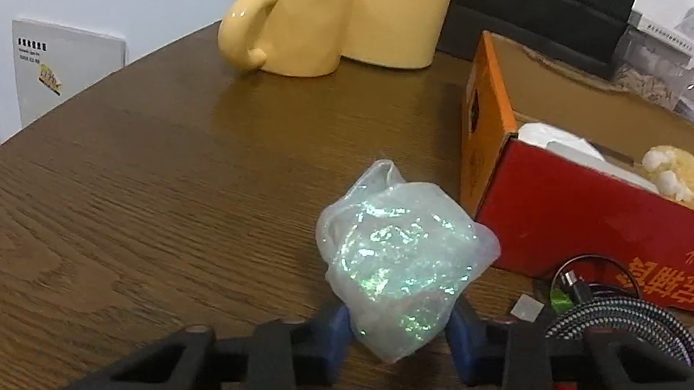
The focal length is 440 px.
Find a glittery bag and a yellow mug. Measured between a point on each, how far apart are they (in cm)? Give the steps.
Glittery bag: at (401, 250), depth ≈ 13.5 cm
Yellow mug: at (286, 25), depth ≈ 32.7 cm
Offset across the image ≈ 17.6 cm
Depth offset = 32.7 − 13.5 = 19.2 cm
Distance = √(offset across the image² + depth offset²) = √(17.6² + 19.2²) = 26.0 cm
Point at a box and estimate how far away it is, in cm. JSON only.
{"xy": [549, 210], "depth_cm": 19.5}
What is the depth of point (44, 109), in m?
0.82
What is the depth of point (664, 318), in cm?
15.7
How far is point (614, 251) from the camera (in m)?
0.20
